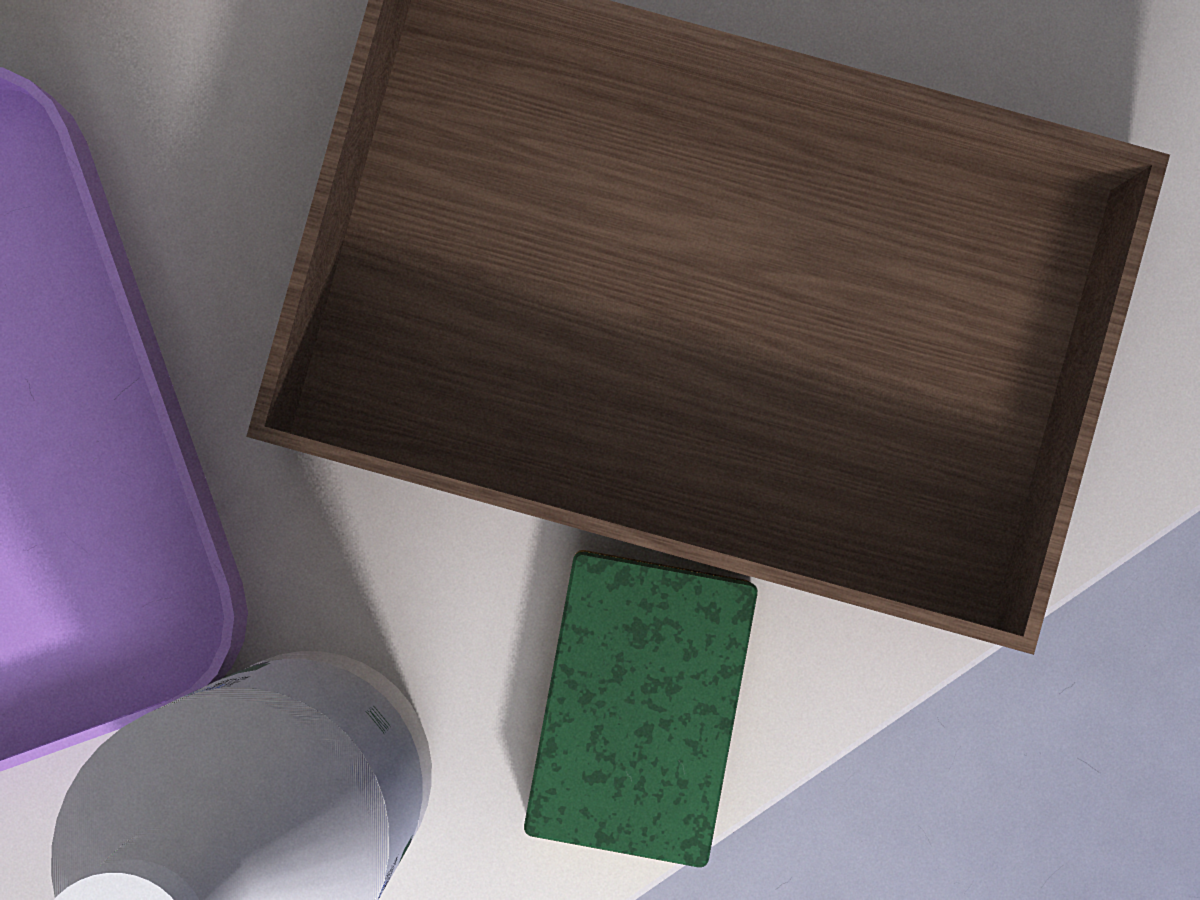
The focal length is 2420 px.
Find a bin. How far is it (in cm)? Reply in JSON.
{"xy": [713, 302], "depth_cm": 75.3}
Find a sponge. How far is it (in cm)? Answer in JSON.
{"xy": [641, 708], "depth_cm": 72.3}
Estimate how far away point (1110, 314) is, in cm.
69.6
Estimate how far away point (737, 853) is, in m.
1.360
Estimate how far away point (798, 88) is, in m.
0.728
